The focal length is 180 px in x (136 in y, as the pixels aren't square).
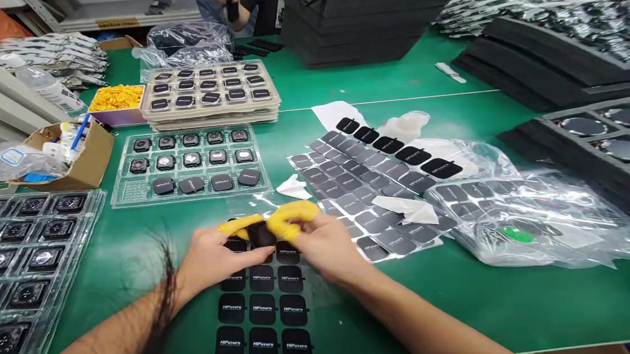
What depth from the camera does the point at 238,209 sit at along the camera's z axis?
30.3 centimetres

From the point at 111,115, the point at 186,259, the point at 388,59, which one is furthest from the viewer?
the point at 388,59

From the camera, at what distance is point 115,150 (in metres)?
0.274

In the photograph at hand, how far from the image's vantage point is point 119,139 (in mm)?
290

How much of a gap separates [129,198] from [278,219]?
294 mm

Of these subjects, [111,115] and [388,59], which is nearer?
[111,115]

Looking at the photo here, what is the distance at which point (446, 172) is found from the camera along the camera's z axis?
412 mm

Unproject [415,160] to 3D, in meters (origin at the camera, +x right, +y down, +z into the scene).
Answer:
(0.165, -0.039, 0.422)

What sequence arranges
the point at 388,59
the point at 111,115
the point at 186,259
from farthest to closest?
the point at 388,59
the point at 111,115
the point at 186,259

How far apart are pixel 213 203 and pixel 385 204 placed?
1.016ft

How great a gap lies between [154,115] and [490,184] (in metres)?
0.667

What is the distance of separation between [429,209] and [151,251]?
46.4 cm

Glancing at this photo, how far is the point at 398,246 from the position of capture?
1.159ft

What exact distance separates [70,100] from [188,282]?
1.882 feet

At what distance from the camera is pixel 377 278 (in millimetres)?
230

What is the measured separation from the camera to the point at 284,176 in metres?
0.363

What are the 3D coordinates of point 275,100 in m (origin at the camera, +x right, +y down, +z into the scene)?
(-0.082, -0.220, 0.388)

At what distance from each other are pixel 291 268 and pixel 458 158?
43.2cm

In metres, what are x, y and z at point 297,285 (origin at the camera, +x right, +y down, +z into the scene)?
(-0.026, 0.211, 0.275)

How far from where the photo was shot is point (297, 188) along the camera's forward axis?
0.356 m

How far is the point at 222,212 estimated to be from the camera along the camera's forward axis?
11.40 inches
